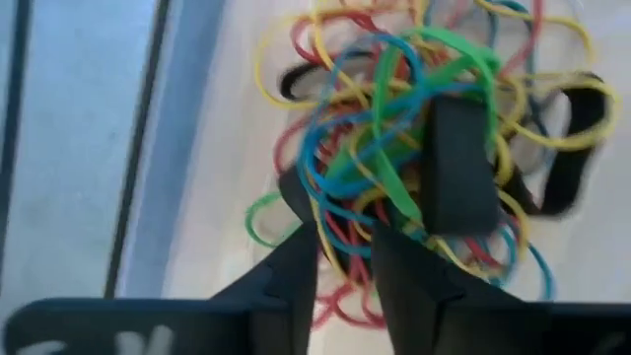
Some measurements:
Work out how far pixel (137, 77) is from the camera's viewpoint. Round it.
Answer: 16cm
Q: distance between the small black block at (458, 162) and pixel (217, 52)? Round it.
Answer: 13cm
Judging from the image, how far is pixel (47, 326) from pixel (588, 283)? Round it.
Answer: 18cm
